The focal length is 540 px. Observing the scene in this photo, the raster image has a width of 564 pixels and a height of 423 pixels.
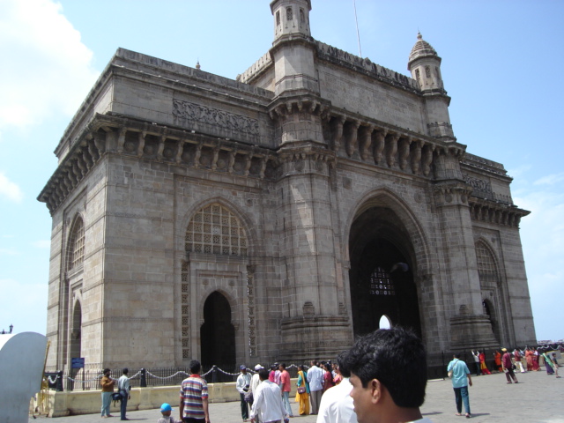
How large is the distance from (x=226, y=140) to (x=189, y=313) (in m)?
6.23

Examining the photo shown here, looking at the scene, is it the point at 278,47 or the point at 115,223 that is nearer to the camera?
the point at 115,223

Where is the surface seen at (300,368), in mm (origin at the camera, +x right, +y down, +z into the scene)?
(569, 4722, 16141)

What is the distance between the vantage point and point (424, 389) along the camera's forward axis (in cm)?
239

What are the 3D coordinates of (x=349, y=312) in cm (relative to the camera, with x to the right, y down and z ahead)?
(255, 382, 2034)

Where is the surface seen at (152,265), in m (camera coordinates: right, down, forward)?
(-4.16, 1.74, 17.31)

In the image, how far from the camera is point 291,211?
65.3 feet

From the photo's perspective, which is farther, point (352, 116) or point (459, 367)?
point (352, 116)

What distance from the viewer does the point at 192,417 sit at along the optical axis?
22.7ft

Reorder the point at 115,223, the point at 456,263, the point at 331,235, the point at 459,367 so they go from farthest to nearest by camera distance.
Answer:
1. the point at 456,263
2. the point at 331,235
3. the point at 115,223
4. the point at 459,367

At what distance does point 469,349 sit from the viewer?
2309cm

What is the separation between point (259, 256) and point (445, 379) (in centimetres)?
946

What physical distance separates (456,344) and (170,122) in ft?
50.1

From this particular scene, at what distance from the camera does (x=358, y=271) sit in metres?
31.4

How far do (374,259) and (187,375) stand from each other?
17659 millimetres

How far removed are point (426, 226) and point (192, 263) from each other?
1190 cm

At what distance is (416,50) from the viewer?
91.1 feet

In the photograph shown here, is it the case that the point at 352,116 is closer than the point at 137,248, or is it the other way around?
the point at 137,248

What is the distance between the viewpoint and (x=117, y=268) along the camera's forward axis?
16.6m

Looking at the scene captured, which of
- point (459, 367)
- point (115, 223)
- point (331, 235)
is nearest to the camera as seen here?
point (459, 367)

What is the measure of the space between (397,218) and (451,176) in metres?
3.33

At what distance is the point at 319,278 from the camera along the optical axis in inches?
750

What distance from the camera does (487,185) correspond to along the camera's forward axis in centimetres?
3198
